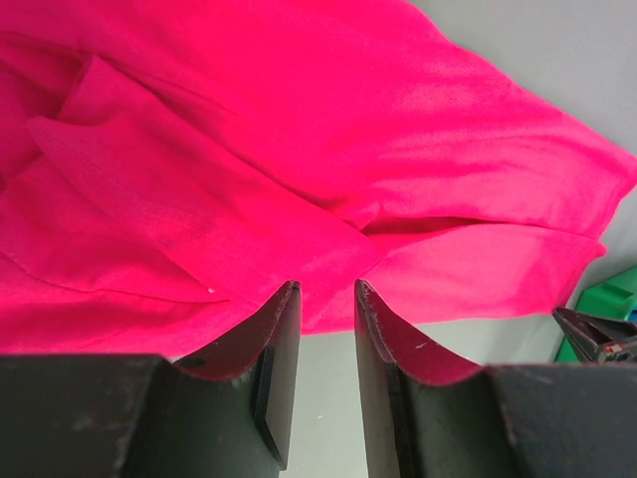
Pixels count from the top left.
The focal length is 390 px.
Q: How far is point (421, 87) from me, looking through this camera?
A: Approx. 9.3 inches
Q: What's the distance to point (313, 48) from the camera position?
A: Approx. 7.4 inches
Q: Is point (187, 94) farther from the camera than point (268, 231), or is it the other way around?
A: Point (268, 231)
